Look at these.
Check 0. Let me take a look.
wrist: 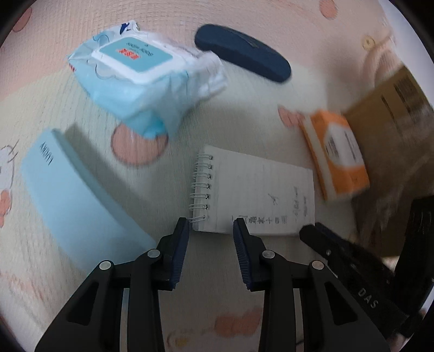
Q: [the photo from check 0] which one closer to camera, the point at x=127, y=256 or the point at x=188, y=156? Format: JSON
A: {"value": "point at x=127, y=256"}
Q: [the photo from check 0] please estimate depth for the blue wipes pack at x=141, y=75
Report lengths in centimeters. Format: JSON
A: {"value_cm": 10.6}
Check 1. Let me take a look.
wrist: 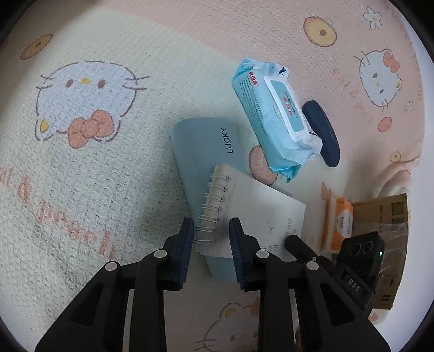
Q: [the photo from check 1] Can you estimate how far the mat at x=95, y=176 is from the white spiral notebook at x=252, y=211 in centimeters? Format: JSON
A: {"value_cm": 14.3}
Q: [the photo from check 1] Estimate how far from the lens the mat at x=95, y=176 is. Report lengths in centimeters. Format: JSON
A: {"value_cm": 11.6}
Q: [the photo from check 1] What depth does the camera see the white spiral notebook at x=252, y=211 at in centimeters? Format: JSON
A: {"value_cm": 14.8}
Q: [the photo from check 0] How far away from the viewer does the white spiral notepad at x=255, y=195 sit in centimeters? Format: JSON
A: {"value_cm": 13.9}
